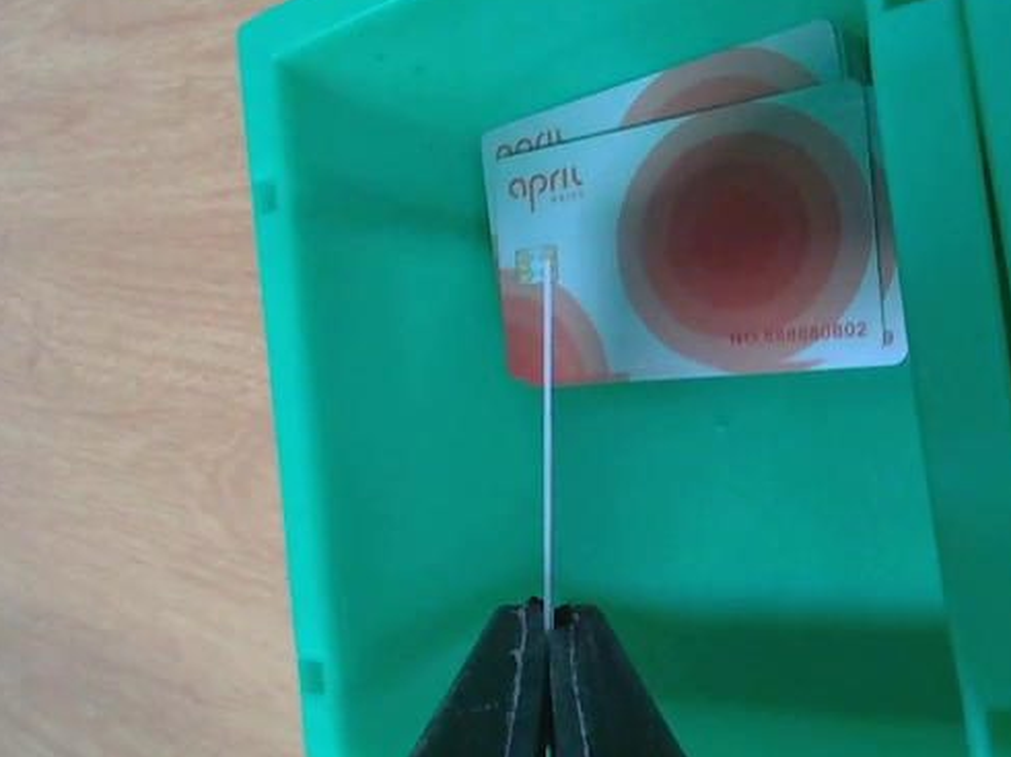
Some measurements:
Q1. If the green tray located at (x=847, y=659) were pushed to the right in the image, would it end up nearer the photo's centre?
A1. No.

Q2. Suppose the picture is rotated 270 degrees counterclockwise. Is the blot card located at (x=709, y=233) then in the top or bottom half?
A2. Bottom.

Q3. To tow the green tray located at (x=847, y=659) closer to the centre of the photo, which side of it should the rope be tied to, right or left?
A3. Left.

